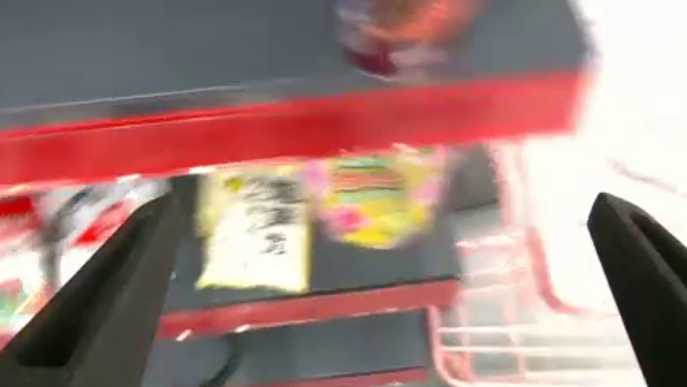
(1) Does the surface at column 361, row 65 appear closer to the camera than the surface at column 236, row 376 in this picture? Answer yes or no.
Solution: Yes.
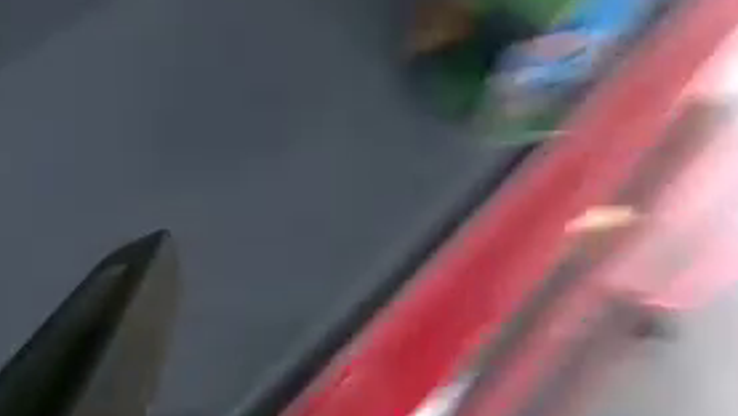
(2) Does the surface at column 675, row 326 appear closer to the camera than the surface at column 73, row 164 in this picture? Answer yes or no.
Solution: No.
